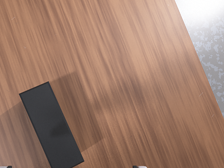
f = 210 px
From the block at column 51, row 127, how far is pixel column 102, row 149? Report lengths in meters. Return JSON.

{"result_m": 0.068}

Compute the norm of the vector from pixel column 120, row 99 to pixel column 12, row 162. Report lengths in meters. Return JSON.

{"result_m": 0.123}

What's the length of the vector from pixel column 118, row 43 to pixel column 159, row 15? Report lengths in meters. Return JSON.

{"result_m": 0.062}

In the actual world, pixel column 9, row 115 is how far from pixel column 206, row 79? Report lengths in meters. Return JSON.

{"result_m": 0.219}

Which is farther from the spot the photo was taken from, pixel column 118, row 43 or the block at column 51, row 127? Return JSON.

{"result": "pixel column 118, row 43"}

